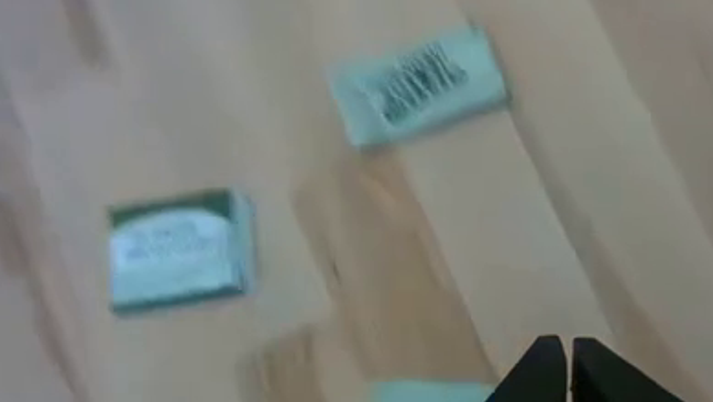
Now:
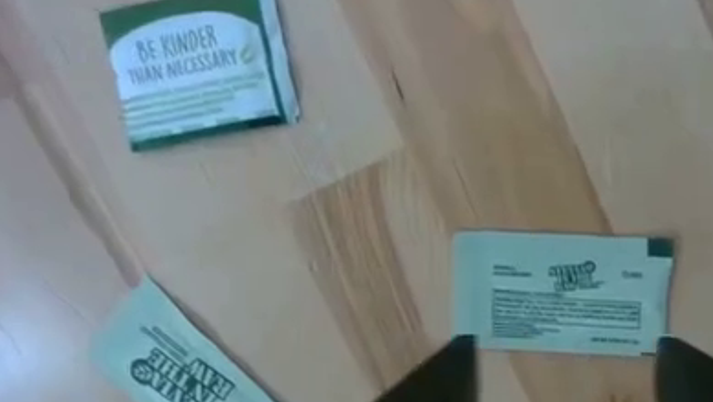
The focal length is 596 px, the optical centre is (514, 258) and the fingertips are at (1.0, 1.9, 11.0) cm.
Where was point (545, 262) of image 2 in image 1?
out of view
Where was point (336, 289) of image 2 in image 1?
out of view
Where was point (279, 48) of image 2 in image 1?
[245, 238]
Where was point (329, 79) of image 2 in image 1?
[282, 263]
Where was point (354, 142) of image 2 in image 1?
[296, 310]
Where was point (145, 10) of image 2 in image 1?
[144, 207]
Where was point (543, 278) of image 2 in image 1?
out of view
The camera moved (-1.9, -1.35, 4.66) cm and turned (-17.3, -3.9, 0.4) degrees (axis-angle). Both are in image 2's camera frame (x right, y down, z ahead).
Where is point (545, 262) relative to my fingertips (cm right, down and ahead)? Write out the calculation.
Same point in image 1: out of view, so can't triangulate
Depth ≈ 17.3 cm
Right of the camera = (x − centre x) × depth ÷ focal length = (545 − 514) × 17.3 ÷ 596 = 0.9 cm
Down from the camera = (y − centre y) × depth ÷ focal length = (262 − 258) × 17.3 ÷ 596 = 0.1 cm
From the fingertips = (right, down, depth) − fingertips = (0.9, 0.1, 17.3) − (1.0, 1.9, 11.0) = (-0.1, -1.8, 6.3) cm
Between the fingers? no
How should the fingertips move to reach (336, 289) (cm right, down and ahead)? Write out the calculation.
Same point in image 1: out of view, so can't triangulate
Depth ≈ 18.0 cm
Right of the camera = (x − centre x) × depth ÷ focal length = (336 − 514) × 18.0 ÷ 596 = -5.4 cm
Down from the camera = (y − centre y) × depth ÷ focal length = (289 − 258) × 18.0 ÷ 596 = 0.9 cm
From the fingertips = (right, down, depth) − fingertips = (-5.4, 0.9, 18.0) − (1.0, 1.9, 11.0) = (-6.4, -1.0, 7.0) cm
Between the fingers? no
